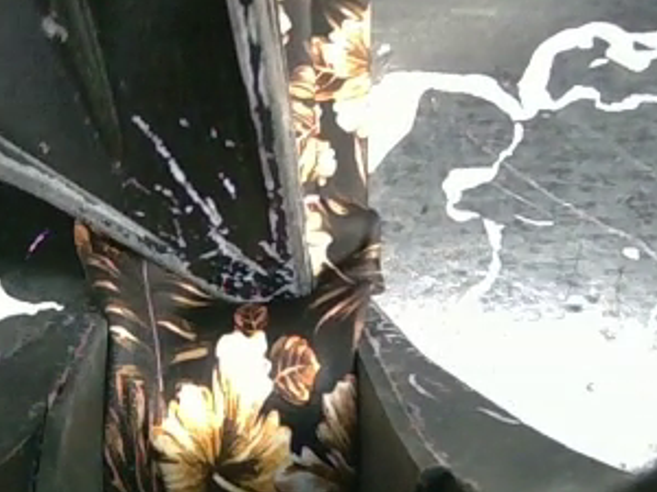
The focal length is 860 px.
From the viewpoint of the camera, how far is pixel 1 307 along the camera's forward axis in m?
0.149

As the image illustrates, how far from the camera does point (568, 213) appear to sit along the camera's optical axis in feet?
0.552

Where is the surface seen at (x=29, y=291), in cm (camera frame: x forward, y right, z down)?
(15.0, -5.4, 0.8)

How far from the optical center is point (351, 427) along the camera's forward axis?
0.115 m

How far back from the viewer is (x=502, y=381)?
0.158m

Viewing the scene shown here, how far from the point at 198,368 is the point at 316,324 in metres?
0.018

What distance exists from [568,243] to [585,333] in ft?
0.056

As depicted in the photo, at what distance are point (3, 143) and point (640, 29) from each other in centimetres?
13.4

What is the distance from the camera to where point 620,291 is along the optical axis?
0.541 ft

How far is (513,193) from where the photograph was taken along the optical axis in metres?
0.168

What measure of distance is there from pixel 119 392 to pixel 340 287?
0.036m

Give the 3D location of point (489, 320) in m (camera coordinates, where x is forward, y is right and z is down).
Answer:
(0.160, 0.029, 0.013)

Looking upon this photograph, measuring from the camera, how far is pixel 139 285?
12.6 cm

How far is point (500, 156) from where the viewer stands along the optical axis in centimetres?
16.9

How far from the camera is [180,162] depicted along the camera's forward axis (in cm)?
11.0

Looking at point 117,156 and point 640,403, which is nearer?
point 117,156

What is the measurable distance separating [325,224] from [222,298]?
2.7 centimetres

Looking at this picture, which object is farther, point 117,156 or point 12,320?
point 12,320

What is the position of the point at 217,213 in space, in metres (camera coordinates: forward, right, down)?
(0.116, -0.015, -0.005)
